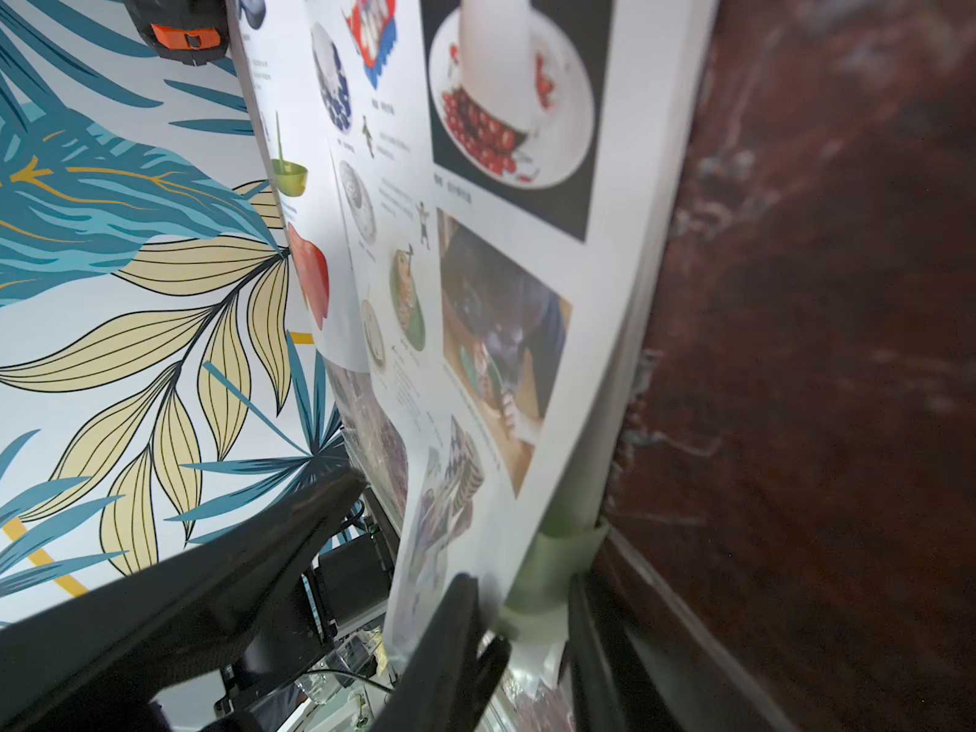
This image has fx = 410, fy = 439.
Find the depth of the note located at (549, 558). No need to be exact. That's 9cm.
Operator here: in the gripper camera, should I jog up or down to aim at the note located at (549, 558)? Up.
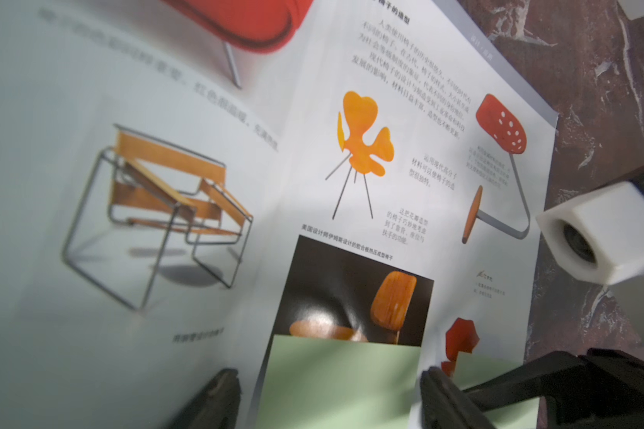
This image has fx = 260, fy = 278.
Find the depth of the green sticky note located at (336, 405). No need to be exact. That's 12cm.
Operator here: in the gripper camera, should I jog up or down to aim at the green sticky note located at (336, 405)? Down.
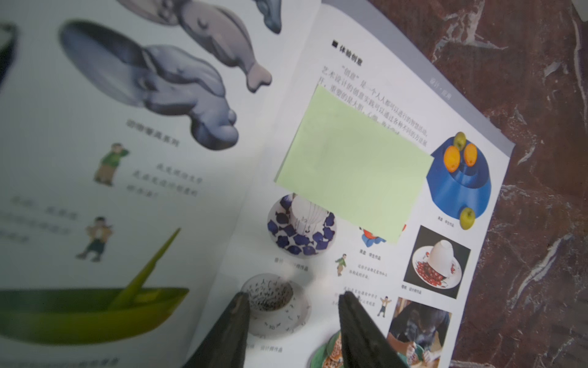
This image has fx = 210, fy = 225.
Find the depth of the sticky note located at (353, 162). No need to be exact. That's 11cm.
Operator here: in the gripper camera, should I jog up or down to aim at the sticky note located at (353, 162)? Up.
